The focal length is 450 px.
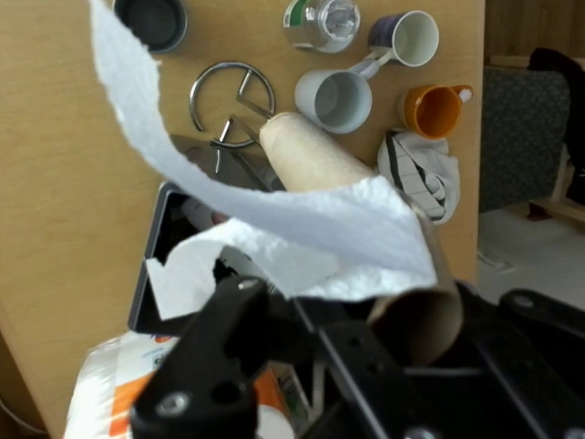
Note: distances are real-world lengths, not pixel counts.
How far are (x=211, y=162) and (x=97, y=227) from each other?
8.15 inches

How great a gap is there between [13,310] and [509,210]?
1.684m

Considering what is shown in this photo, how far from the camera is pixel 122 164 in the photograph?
701 millimetres

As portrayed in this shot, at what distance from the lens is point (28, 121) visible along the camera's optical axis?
0.647 m

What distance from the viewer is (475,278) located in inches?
38.96

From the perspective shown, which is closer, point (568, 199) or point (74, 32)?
point (74, 32)

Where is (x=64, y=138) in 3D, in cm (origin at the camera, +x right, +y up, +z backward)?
(-33.3, 11.9, -66.6)

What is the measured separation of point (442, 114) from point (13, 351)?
821 millimetres

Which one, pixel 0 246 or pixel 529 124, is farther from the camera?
pixel 529 124

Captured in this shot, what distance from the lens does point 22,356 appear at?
30.18 inches

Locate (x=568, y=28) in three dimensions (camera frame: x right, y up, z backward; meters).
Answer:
(1.103, 0.765, -1.756)

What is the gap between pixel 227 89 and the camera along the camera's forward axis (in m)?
0.706

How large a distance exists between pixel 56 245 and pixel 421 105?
648 millimetres

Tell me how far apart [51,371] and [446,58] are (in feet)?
2.895

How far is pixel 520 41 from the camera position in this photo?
1712 millimetres

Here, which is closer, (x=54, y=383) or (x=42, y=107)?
(x=42, y=107)

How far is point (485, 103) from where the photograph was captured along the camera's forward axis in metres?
1.189

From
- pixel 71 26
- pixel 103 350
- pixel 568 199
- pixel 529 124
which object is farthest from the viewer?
pixel 568 199

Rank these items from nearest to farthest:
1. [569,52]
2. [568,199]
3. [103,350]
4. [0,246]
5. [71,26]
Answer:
[71,26]
[0,246]
[103,350]
[568,199]
[569,52]

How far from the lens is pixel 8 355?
2.641ft

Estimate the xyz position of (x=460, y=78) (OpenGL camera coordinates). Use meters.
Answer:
(0.307, 0.257, -0.809)

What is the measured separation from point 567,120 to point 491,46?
1.739 ft

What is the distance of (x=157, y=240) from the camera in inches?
15.23
